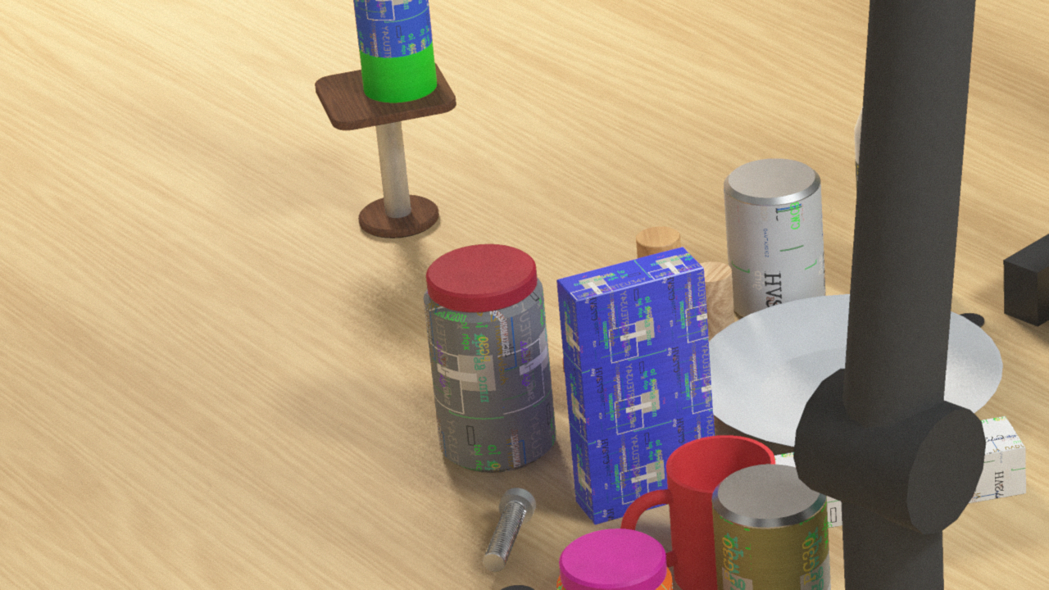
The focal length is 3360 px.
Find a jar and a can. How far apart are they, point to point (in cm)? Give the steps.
Jar: pixel (489, 358), depth ≈ 237.6 cm
Can: pixel (774, 233), depth ≈ 254.1 cm
Gap across the image ≈ 23.2 cm
Depth gap = 254.1 − 237.6 = 16.5 cm
Straight-line distance = √(gap across the image² + depth gap²) = √(23.2² + 16.5²) = 28.5 cm
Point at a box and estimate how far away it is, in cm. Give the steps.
Pixel: (633, 375)
Edges: (567, 392), (710, 379)
Apparent size = √((710 − 567)² + (392 − 379)²) = 144 px
Physical size ≈ 10.1 cm
Distance = focal length × physical size / apparent size = 3360 × 10.1 / 144 = 235.7 cm
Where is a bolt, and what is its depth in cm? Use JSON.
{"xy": [508, 527], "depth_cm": 232.7}
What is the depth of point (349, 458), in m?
2.46
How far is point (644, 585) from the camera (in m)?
2.11
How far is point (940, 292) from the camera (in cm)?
200.5
